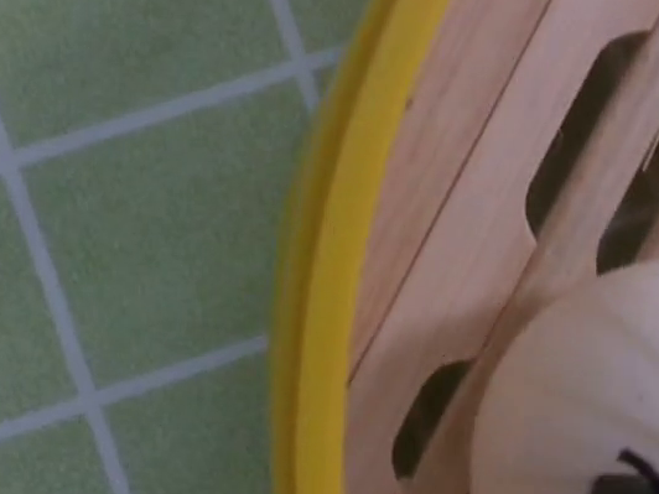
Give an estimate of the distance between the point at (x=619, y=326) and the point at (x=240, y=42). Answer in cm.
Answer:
8.4
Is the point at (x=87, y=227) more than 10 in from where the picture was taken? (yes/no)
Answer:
no
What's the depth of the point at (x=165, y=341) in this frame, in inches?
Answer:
6.9
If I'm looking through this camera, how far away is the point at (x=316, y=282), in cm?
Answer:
11.0
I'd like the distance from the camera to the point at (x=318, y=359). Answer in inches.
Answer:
4.4
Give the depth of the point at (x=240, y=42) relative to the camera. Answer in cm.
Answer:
17.8
